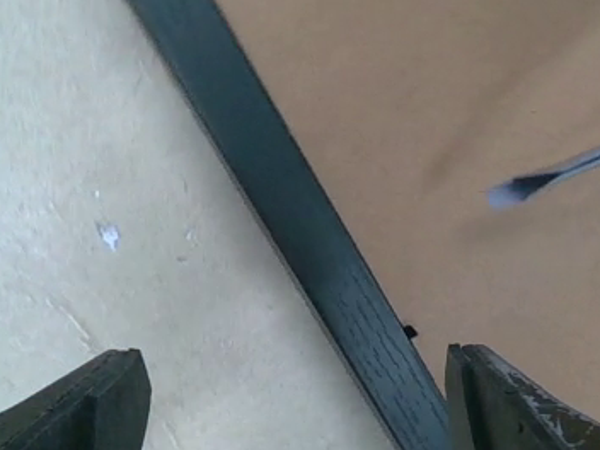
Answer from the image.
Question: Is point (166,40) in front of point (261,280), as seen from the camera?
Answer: yes

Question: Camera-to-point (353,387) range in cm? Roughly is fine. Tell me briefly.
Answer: Estimated at 23 cm.

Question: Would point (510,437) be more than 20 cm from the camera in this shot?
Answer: no

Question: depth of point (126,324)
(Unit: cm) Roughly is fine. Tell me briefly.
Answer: Maybe 22 cm.

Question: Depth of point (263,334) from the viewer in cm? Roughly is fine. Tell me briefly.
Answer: Its depth is about 22 cm.

